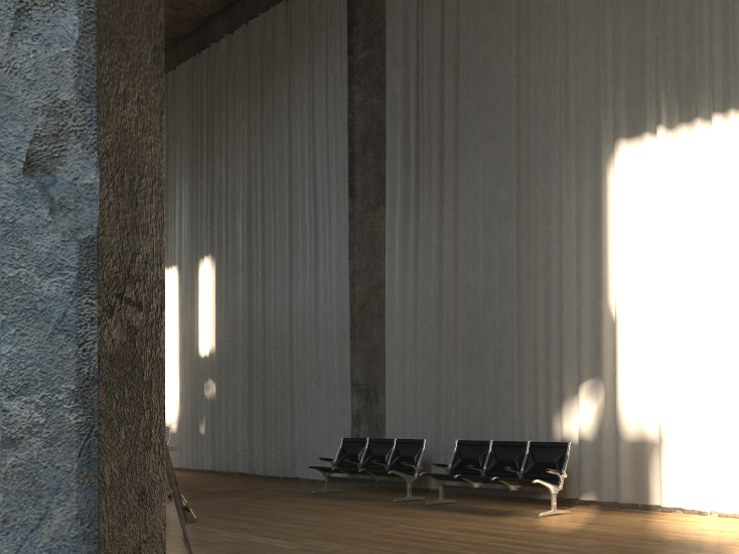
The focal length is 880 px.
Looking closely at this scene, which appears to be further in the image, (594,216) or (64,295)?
(594,216)

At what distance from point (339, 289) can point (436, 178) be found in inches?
106

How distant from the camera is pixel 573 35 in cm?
1184

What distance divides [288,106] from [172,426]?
7.18m

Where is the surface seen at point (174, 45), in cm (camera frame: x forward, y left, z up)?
(2029, 428, 500)

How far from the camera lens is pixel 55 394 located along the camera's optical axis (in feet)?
3.59

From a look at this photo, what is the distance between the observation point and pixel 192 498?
1221 centimetres

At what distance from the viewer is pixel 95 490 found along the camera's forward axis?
1090 mm

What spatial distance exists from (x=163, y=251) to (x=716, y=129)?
383 inches

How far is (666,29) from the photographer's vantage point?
10.8 metres

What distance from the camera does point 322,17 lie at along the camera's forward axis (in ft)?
52.2

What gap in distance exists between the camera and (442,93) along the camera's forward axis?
13475 millimetres

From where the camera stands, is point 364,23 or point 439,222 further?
point 364,23

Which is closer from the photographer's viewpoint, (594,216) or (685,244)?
(685,244)

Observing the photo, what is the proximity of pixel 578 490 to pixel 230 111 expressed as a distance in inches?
416

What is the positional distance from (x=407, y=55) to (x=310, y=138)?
2515 mm

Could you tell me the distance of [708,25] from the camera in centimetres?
1042

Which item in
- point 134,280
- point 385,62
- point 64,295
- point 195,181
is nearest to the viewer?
point 64,295

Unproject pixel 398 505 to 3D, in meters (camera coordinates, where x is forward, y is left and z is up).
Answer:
(11.08, -0.37, -2.91)

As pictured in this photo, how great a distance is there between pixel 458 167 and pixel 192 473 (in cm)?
871

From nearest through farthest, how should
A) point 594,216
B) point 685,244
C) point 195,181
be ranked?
point 685,244, point 594,216, point 195,181

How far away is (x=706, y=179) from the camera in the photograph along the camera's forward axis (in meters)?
10.2

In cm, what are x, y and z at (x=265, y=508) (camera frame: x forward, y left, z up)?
(1077, 130, -287)
